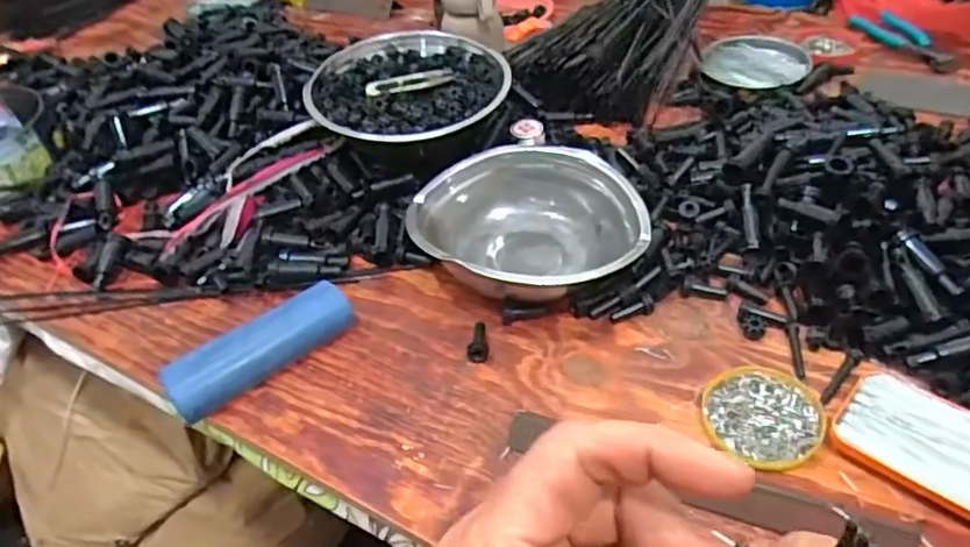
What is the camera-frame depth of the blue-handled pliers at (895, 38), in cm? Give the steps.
Edge pixels: (849, 15), (954, 68)
Real size across the view ~ 15.5 cm
Size in pixels = sqrt((954 - 849)**2 + (68 - 15)**2) = 118 px
Focal length ~ 690 px
Depth = focal length * real size / size in pixels = 690 * 15.5 / 118 = 90.6 cm
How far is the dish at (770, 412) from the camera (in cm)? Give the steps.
Edge pixels: (699, 418), (827, 418)
Real size across the view ~ 9.5 cm
Size in pixels = 827 - 699 = 128 px
Depth = focal length * real size / size in pixels = 690 * 9.5 / 128 = 51.2 cm
